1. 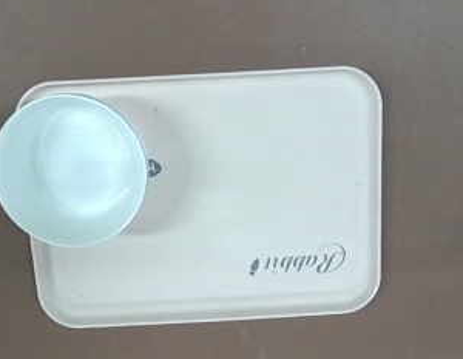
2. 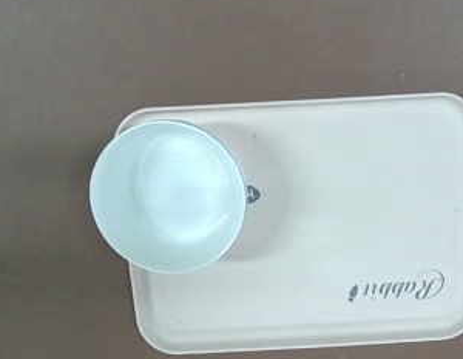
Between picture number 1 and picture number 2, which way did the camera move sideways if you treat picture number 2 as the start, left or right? right
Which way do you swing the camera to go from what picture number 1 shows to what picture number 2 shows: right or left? left
